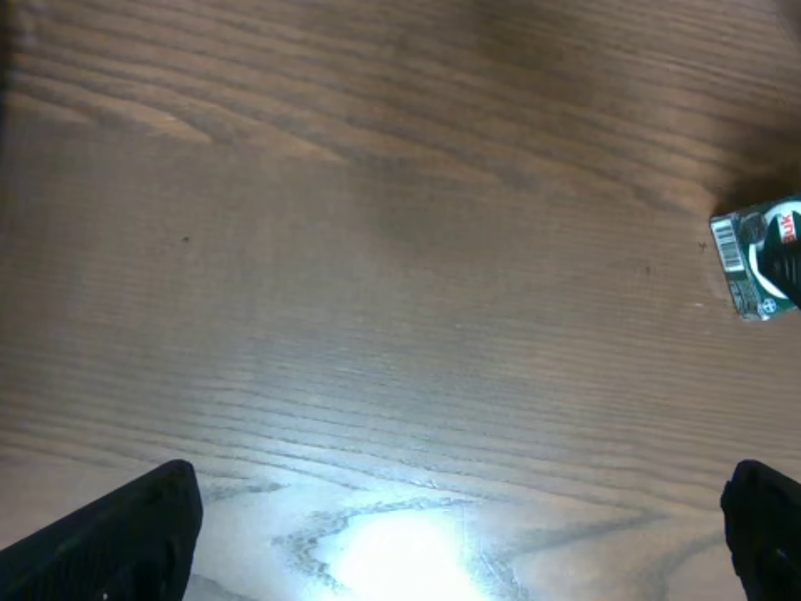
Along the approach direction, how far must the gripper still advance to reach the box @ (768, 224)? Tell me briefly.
I'd say 8.8 inches.
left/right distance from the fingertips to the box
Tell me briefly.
Approximately 6.9 inches right.
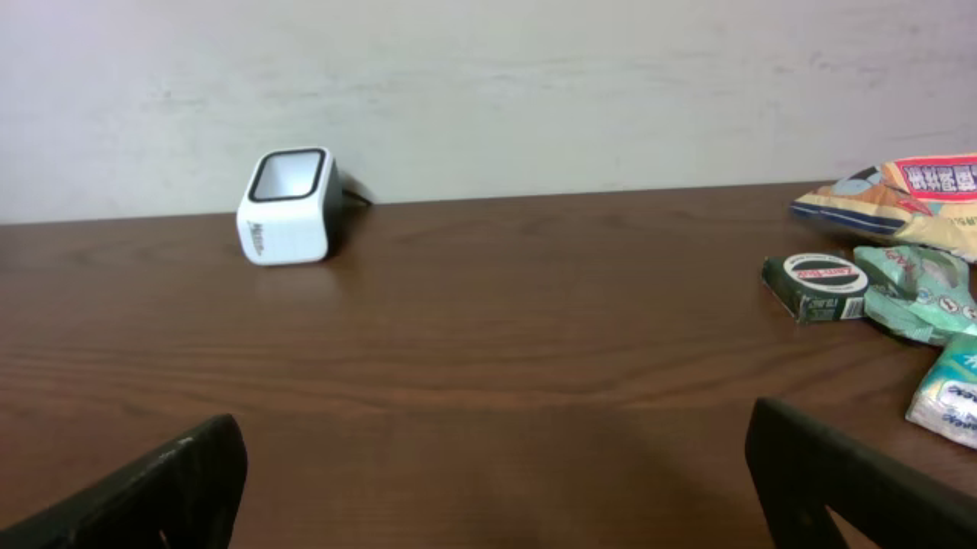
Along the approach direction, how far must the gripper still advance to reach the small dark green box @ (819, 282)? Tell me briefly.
I'd say 10.5 inches.
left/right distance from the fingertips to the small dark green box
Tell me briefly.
Approximately 10.0 inches right.
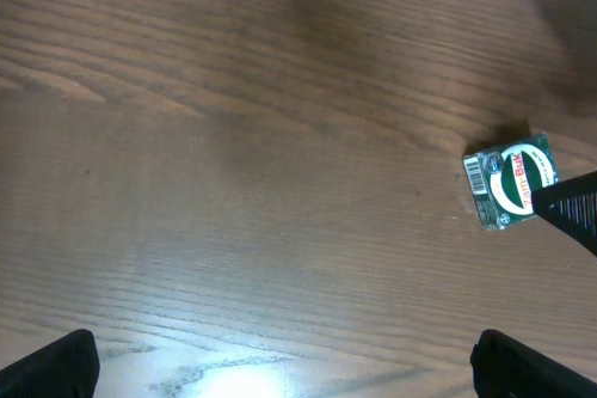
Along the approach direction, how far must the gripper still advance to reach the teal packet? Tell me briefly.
I'd say 8.8 inches.
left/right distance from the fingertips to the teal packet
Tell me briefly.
Approximately 7.1 inches right.
